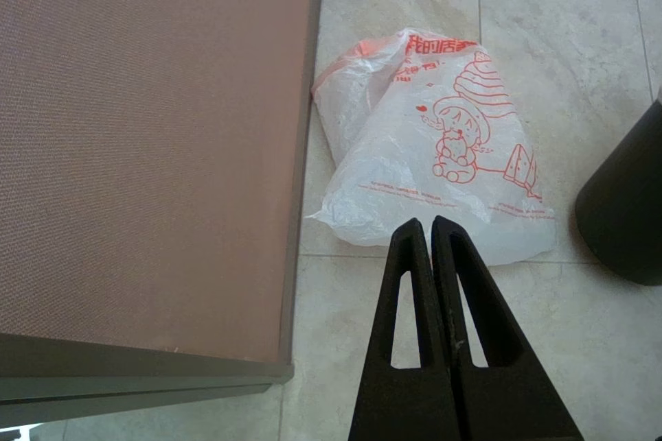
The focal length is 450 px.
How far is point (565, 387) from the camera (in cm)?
66.3
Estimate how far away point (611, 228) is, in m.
0.611
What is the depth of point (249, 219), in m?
0.467
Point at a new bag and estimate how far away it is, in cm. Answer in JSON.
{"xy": [432, 150], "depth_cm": 61.8}
